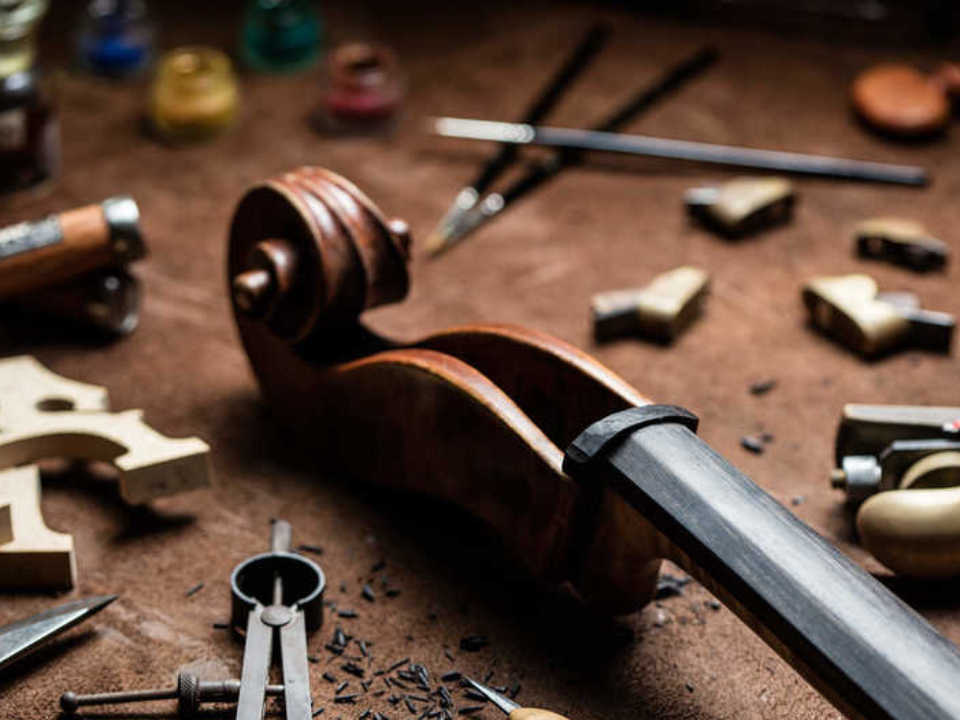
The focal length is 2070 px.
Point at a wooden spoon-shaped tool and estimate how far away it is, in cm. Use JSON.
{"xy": [936, 91], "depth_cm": 104.4}
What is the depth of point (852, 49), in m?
1.117
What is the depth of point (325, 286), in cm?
78.1
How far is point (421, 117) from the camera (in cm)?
105.2
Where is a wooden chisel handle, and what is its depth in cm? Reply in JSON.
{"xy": [13, 260], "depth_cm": 85.1}
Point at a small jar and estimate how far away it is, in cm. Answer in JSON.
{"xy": [193, 95], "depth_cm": 101.5}
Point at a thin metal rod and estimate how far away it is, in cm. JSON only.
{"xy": [679, 151], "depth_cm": 101.0}
